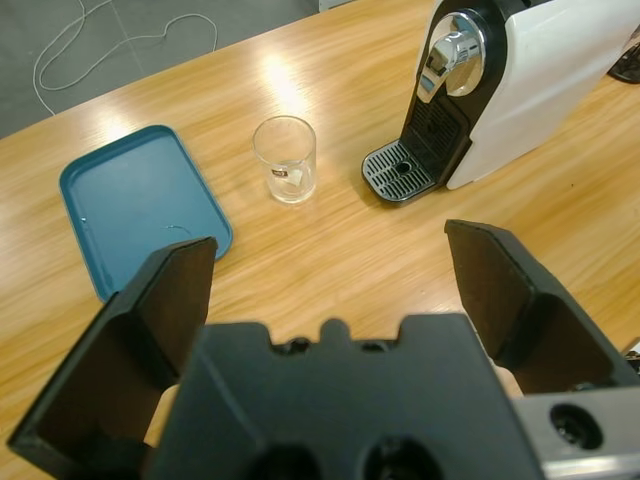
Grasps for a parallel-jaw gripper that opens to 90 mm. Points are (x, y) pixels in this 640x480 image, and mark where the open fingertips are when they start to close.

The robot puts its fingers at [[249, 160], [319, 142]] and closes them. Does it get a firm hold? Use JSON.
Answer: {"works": true}

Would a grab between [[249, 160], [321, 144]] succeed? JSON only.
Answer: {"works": true}

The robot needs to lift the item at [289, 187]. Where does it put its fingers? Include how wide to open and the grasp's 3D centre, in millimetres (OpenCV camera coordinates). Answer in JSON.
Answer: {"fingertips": [[248, 158], [323, 147]], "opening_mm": 90, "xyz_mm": [-49, -128, 357]}

